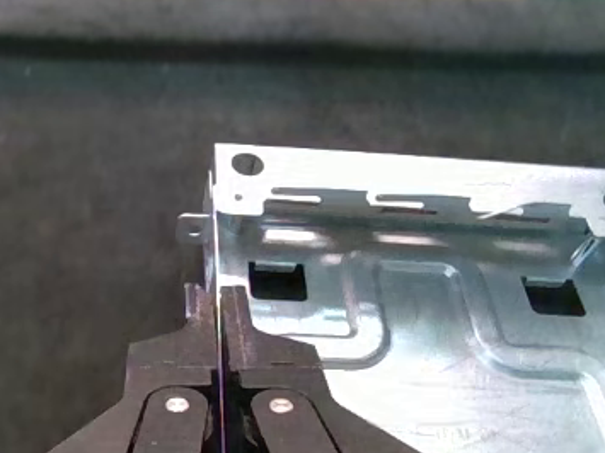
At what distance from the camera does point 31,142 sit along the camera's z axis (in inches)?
8.52

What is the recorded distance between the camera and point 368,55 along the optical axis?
0.261 metres

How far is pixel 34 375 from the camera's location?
18.2 centimetres

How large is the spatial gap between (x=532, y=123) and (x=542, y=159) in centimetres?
1.4

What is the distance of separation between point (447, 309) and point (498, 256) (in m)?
0.021

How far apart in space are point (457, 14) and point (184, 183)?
11.5cm

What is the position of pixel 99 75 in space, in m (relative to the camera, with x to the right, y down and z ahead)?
(-0.065, -0.048, 0.234)

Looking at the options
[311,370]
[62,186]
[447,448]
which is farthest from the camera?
[62,186]

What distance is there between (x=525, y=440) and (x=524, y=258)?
49 millimetres

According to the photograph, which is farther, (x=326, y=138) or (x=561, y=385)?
(x=326, y=138)

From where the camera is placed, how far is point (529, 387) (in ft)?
0.619

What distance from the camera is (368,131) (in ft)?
0.816

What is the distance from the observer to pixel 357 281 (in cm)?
19.4

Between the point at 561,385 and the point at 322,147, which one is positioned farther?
the point at 322,147

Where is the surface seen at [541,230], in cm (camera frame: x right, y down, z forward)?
(5.9, 0.2, 20.2)

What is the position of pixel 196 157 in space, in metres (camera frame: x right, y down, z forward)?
(-0.033, -0.021, 0.228)

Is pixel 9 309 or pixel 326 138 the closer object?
pixel 9 309

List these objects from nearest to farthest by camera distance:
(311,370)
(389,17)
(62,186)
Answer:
(311,370) → (62,186) → (389,17)

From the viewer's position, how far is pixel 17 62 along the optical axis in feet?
0.751

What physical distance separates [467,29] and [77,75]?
132 millimetres

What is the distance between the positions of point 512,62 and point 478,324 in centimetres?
11.5

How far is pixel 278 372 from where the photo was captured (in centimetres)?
12.6

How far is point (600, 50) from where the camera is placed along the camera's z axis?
0.281m
